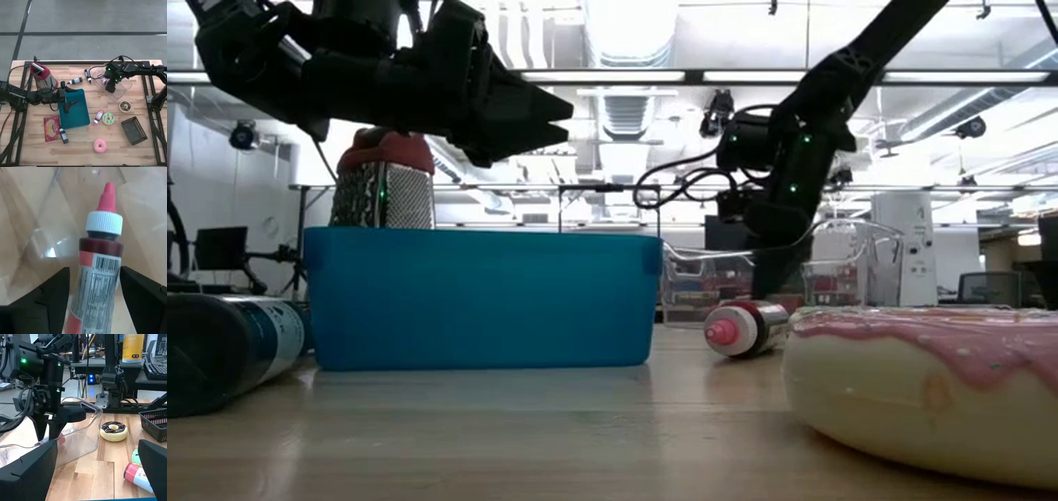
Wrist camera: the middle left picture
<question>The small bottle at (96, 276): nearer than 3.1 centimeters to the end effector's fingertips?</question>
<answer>yes</answer>
